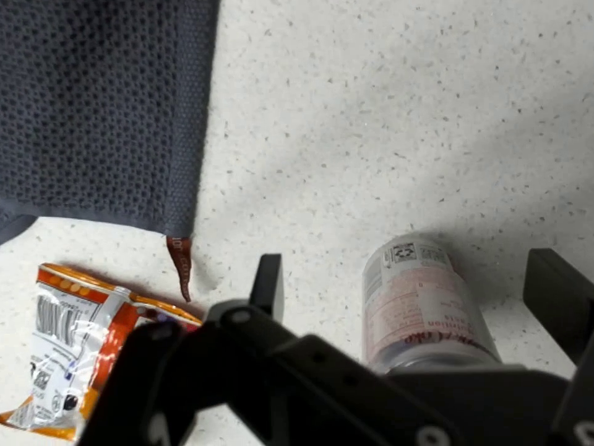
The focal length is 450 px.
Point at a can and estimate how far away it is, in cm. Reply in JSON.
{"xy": [424, 324], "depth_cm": 17.1}
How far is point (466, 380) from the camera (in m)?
0.095
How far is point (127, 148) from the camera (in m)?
0.241
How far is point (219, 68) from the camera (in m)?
0.224
